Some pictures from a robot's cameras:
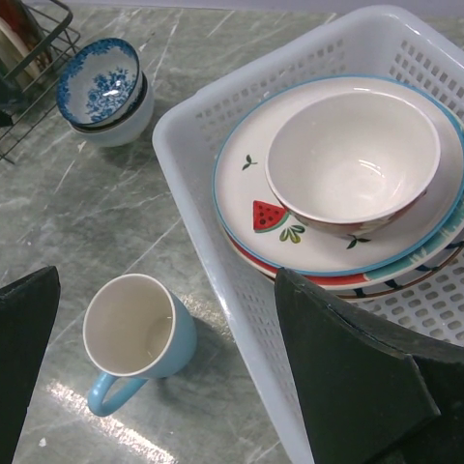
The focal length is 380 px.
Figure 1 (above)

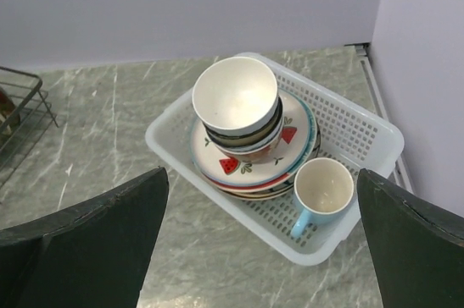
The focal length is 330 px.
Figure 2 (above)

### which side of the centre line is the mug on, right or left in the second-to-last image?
left

